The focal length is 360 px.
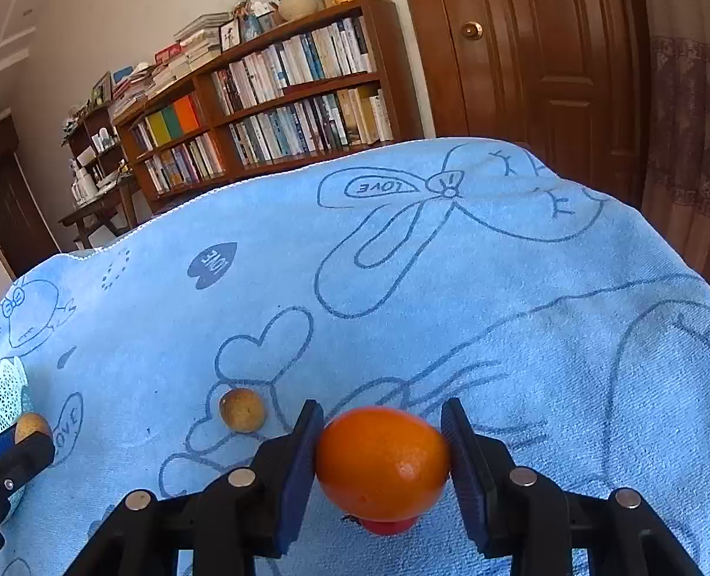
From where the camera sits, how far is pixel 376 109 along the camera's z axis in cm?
112.8

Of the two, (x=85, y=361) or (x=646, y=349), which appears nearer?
(x=646, y=349)

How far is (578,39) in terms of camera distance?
80.5cm

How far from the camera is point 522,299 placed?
209 millimetres

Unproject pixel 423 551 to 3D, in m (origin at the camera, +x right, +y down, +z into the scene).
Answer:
(0.026, 0.107, 0.116)

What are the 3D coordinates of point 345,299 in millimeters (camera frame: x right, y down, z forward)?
(-6, 8, 254)

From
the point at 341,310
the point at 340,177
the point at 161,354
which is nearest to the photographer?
the point at 341,310

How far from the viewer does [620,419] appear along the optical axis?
124 mm

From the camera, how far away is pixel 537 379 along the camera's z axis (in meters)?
0.166

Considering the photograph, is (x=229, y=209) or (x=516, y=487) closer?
(x=516, y=487)

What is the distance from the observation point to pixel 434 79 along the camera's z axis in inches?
44.95

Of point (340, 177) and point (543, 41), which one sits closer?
point (340, 177)

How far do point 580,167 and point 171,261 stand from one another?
1.292 meters

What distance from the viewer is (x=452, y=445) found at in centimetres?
9.7

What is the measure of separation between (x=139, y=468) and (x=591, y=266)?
33.3cm

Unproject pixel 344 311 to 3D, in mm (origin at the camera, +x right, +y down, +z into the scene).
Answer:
(-7, 16, 246)

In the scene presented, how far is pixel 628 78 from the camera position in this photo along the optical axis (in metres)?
0.790

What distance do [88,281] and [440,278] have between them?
1.696 ft

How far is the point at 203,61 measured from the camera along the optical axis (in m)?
1.174

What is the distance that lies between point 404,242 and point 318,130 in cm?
116.1

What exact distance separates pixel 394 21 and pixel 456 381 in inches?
50.58

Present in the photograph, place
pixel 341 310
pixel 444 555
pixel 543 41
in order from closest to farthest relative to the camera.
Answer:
pixel 444 555 → pixel 341 310 → pixel 543 41

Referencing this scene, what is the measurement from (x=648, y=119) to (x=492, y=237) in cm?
117.6
